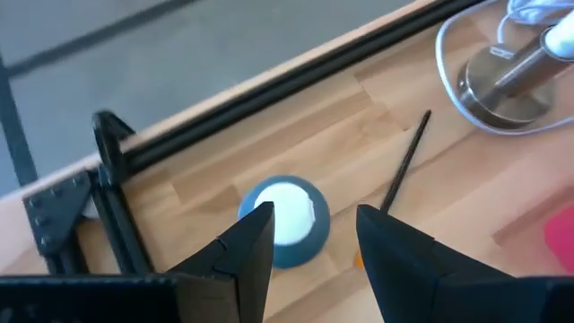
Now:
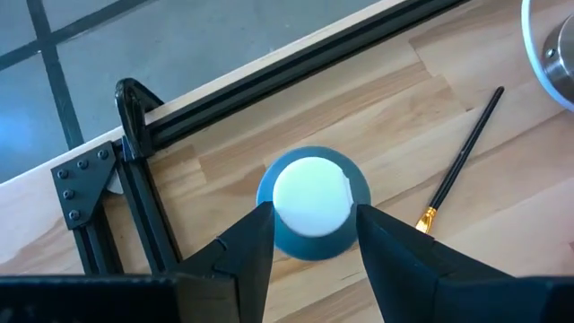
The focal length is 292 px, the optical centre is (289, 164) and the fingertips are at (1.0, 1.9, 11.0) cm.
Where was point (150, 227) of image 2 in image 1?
[125, 246]
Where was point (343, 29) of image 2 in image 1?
[302, 63]
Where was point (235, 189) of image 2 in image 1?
[208, 208]
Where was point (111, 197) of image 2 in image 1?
[85, 222]
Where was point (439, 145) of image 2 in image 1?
[385, 160]
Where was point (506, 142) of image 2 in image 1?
[438, 154]
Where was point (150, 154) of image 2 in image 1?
[125, 179]
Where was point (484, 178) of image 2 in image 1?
[423, 185]
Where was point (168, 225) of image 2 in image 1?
[143, 244]
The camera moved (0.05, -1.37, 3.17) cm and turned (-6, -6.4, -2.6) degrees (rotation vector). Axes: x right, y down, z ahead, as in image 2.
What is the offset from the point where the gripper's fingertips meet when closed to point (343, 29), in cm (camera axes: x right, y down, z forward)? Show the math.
Same point in image 1: (302, 63)
Lens distortion: small
With the camera's turn undone = (302, 63) rotated by (6, 6.4, 2.6) degrees = (342, 27)
Parallax in y = 27 - 29 = -2 px, too small to triangulate
Depth ≈ 27.3 cm
Right of the camera ≈ 5.1 cm
Down from the camera ≈ -12.8 cm
From the fingertips = (right, down, depth) - fingertips = (5.1, -12.8, 27.3) - (1.0, 1.9, 11.0) = (4.1, -14.7, 16.3) cm
Would closing now pinch that exact spot? no
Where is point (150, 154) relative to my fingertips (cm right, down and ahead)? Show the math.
Same point in image 1: (125, 179)
Lens distortion: small
With the camera's turn undone = (125, 179) rotated by (6, 6.4, 2.6) degrees = (166, 142)
Parallax in x = 166 - 150 = 16 px
Pixels from centre = 166 - 289 = -123 px
Depth = (focal length × move right - pixels from centre × move ahead) / parallax = (292 × 0.05 - (-123) × 3.17) / 16 = (14.6 - (-389.91)) / 16 = 404.51 / 16 = 25.3 cm
Right of the camera ≈ -12.2 cm
Down from the camera ≈ -0.8 cm
From the fingertips = (right, down, depth) - fingertips = (-12.2, -0.8, 25.3) - (1.0, 1.9, 11.0) = (-13.2, -2.7, 14.3) cm
Would closing now pinch that exact spot? no
